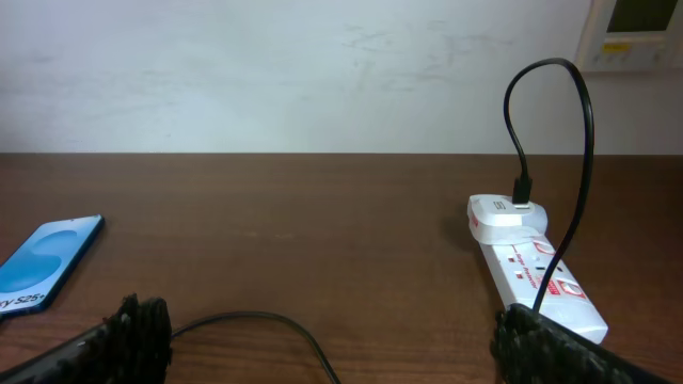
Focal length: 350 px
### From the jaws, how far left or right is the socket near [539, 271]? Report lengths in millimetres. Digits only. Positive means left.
-183

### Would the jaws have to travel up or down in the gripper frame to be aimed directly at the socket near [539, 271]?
down

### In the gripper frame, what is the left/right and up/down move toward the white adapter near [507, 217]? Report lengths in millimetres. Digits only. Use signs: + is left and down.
(-165, 94)

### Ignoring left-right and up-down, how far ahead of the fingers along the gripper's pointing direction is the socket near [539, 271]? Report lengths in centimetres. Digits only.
18.5

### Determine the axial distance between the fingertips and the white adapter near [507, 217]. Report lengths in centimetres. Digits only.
22.8

